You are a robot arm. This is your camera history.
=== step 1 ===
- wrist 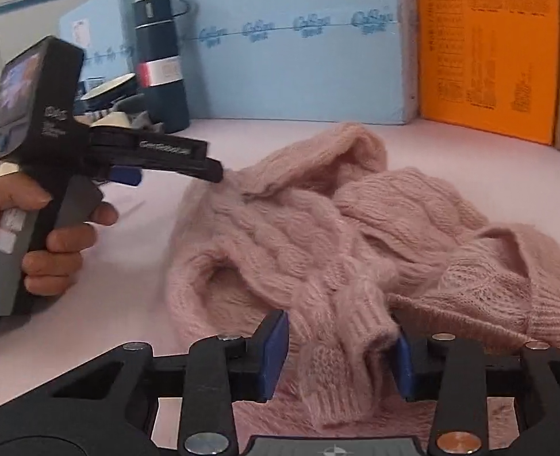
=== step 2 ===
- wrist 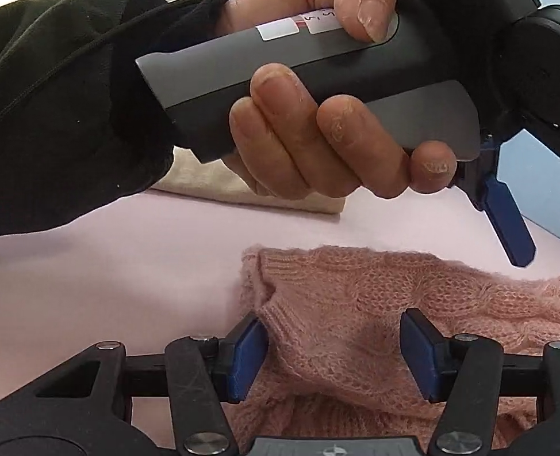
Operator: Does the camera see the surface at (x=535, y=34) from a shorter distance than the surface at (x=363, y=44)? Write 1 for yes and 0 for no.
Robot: 1
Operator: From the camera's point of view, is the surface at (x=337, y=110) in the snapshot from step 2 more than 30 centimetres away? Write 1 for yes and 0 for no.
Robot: 0
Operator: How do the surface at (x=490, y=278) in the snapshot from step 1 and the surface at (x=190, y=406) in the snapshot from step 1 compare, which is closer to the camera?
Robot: the surface at (x=190, y=406) in the snapshot from step 1
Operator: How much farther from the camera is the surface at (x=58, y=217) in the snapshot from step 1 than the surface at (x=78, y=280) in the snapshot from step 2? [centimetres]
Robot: 5.7 centimetres
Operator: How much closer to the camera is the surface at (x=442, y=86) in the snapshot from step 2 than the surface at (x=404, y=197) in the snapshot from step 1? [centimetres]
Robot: 12.3 centimetres
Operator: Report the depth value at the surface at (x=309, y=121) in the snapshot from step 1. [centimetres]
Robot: 61.1 centimetres
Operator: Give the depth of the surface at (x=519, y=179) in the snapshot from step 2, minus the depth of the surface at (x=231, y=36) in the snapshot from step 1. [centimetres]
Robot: -20.8 centimetres
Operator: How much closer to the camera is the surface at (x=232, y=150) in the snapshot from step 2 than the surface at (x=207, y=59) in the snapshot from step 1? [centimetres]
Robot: 51.0 centimetres
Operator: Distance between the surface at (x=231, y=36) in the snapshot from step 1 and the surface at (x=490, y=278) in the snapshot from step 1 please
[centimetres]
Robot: 56.9 centimetres
